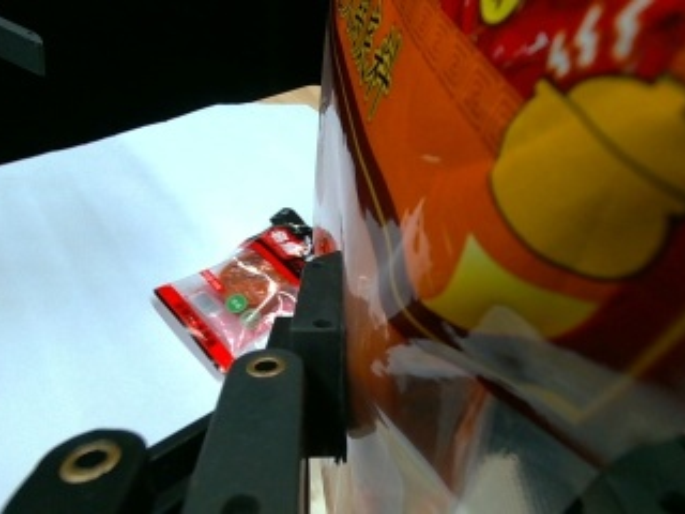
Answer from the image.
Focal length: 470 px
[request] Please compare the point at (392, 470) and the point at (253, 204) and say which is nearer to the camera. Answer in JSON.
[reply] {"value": "point at (392, 470)"}
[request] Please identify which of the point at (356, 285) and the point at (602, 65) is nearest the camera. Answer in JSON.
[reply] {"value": "point at (602, 65)"}
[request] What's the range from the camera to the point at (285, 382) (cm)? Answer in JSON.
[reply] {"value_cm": 7.1}
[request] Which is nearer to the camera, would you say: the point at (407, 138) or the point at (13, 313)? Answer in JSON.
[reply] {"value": "point at (407, 138)"}
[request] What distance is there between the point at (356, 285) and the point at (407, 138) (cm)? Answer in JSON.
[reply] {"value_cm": 2.8}
